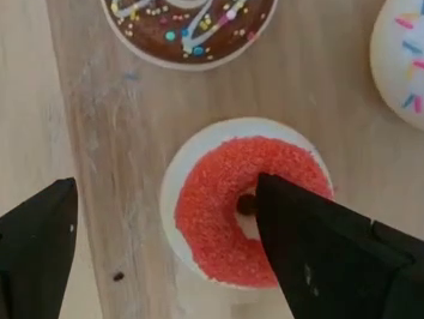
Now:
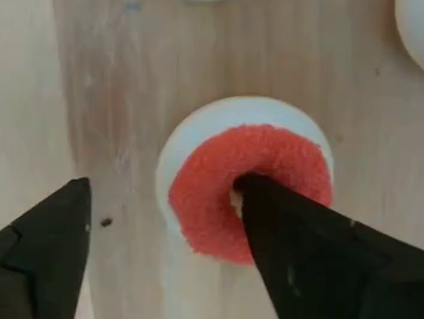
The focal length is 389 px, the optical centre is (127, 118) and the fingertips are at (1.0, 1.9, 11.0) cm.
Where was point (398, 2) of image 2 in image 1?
[373, 62]
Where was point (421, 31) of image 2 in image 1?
[396, 89]
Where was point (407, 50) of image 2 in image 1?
[389, 106]
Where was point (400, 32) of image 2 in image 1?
[379, 89]
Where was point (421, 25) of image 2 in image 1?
[395, 83]
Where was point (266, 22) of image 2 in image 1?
[253, 84]
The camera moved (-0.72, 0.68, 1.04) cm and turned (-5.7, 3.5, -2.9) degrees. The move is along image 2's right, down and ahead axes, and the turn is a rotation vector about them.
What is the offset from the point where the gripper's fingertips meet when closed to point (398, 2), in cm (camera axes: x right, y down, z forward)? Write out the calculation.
Match in image 1: (373, 62)
Lens distortion: small
Corrected for the turn = (373, 62) rotated by (5.7, -3.5, 2.9) degrees = (348, 36)
Disparity in x = 348 - 398 = -50 px
Pixels from centre = 348 - 127 = 221 px
Depth = (focal length × move right - pixels from centre × move ahead) / disparity = (389 × (-0.72) - 221 × 1.04) / (-50) = (-280.08 - 229.84) / (-50) = -509.92 / (-50) = 10.2 cm
Right of the camera = (x - centre x) × depth / focal length = (398 - 127) × 10.2 / 389 = 7.1 cm
Down from the camera = (y - centre y) × depth / focal length = (2 - 118) × 10.2 / 389 = -3.0 cm
Offset = (right, down, depth) - fingertips = (7.1, -3.0, 10.2) - (1.0, 1.9, 11.0) = (6.1, -4.9, -0.8) cm
Between the fingers? no
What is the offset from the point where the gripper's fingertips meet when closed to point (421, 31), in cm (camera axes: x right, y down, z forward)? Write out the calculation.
Match in image 1: (396, 89)
Lens distortion: small
Corrected for the turn = (396, 89) rotated by (5.7, -3.5, 2.9) degrees = (367, 64)
Disparity in x = 367 - 421 = -54 px
Pixels from centre = 367 - 127 = 240 px
Depth = (focal length × move right - pixels from centre × move ahead) / disparity = (389 × (-0.72) - 240 × 1.04) / (-54) = (-280.08 - 249.6) / (-54) = -529.68 / (-54) = 9.8 cm
Right of the camera = (x - centre x) × depth / focal length = (421 - 127) × 9.8 / 389 = 7.4 cm
Down from the camera = (y - centre y) × depth / focal length = (31 - 118) × 9.8 / 389 = -2.2 cm
Offset = (right, down, depth) - fingertips = (7.4, -2.2, 9.8) - (1.0, 1.9, 11.0) = (6.4, -4.1, -1.2) cm
Between the fingers? no
